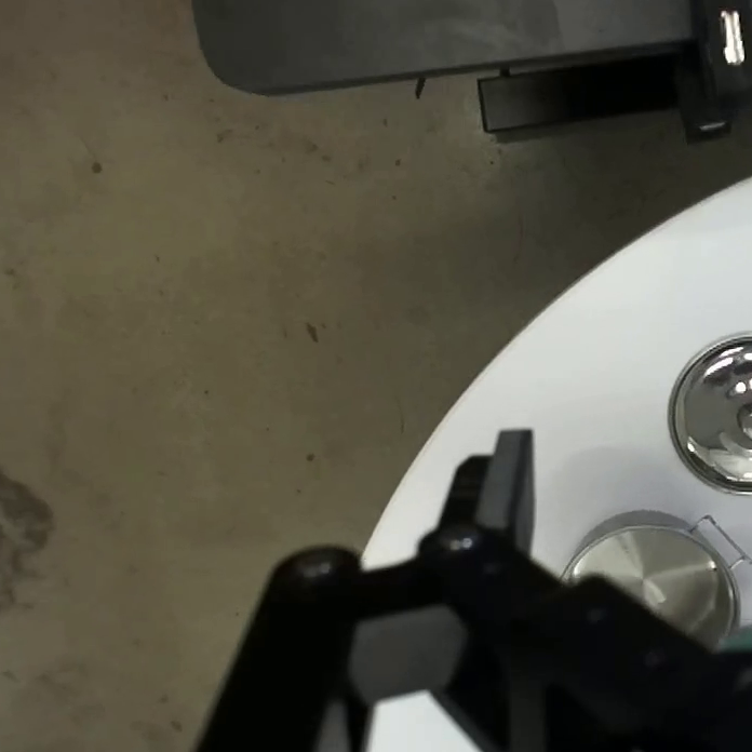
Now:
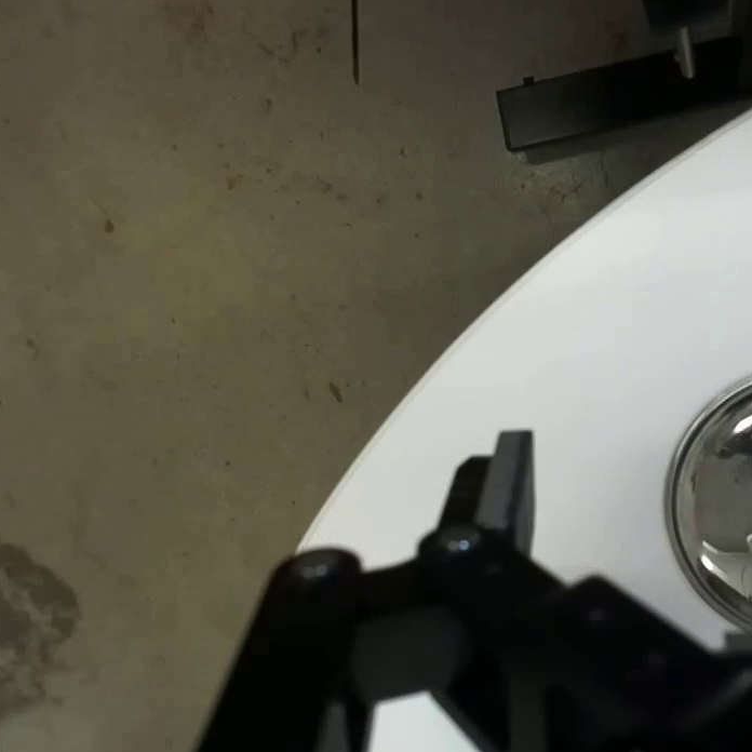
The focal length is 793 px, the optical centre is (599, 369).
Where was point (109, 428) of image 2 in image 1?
[90, 355]
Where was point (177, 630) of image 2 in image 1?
[150, 542]
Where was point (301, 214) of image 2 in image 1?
[288, 170]
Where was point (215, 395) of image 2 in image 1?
[197, 330]
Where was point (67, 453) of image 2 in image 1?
[46, 377]
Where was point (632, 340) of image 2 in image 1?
[654, 314]
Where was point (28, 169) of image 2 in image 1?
[15, 106]
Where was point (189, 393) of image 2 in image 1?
[172, 327]
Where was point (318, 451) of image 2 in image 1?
[293, 384]
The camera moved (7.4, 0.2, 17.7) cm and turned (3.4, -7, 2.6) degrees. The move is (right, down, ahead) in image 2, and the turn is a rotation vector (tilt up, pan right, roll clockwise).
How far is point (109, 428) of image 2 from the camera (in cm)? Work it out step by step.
Same point in image 1: (90, 355)
Lens distortion: small
With the camera's turn undone = (90, 355) rotated by (-3.4, 7, -2.6) degrees = (218, 421)
Parallax in x = 218 − 109 = 109 px
Pixels from centre = 218 − 599 = -381 px
Depth = (focal length × move right − pixels from centre × move ahead) ÷ parallax = (793 × 7.4 − (-381) × 17.7) ÷ 109 = (5868.2 − (-6743.7)) ÷ 109 = 12611.9 ÷ 109 = 115.7 cm
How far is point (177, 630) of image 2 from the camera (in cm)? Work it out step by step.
Same point in image 1: (150, 542)
Lens distortion: small
With the camera's turn undone = (150, 542) rotated by (-3.4, 7, -2.6) degrees = (273, 598)
Parallax in x = 273 − 177 = 96 px
Pixels from centre = 273 − 599 = -326 px
Depth = (focal length × move right − pixels from centre × move ahead) ÷ parallax = (793 × 7.4 − (-326) × 17.7) ÷ 96 = (5868.2 − (-5770.2)) ÷ 96 = 11638.4 ÷ 96 = 121.2 cm
